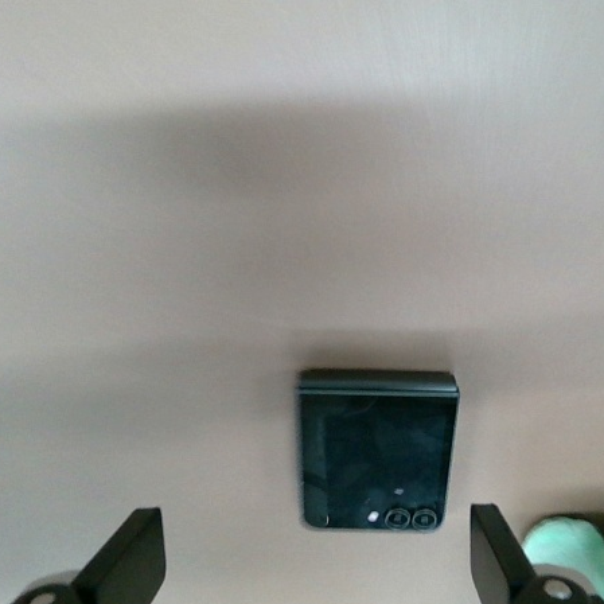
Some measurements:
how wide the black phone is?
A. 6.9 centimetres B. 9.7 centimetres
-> A. 6.9 centimetres
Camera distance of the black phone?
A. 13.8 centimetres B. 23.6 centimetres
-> B. 23.6 centimetres
